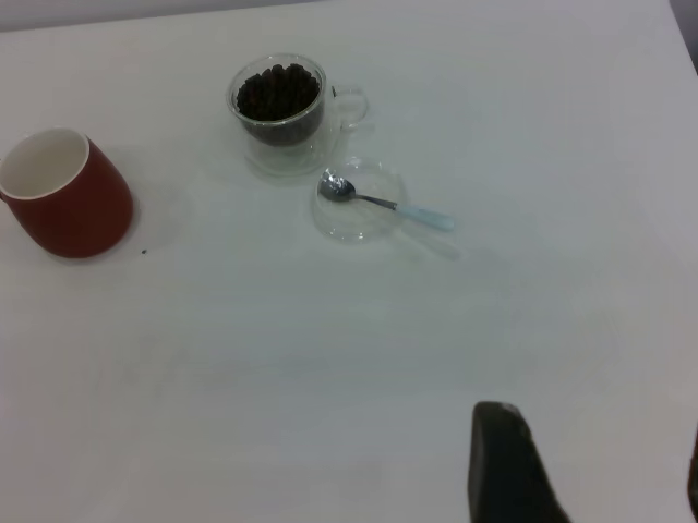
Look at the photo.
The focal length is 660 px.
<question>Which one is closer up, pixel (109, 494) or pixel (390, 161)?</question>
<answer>Pixel (109, 494).</answer>
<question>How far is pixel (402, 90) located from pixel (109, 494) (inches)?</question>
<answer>17.2 in.</answer>
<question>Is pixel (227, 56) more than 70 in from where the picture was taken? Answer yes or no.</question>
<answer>No.</answer>
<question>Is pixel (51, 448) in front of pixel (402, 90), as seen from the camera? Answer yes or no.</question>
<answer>Yes.</answer>
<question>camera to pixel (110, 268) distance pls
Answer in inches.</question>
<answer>22.7 in.</answer>
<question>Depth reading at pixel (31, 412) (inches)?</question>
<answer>20.3 in.</answer>
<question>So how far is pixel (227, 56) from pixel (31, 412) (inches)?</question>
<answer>15.8 in.</answer>
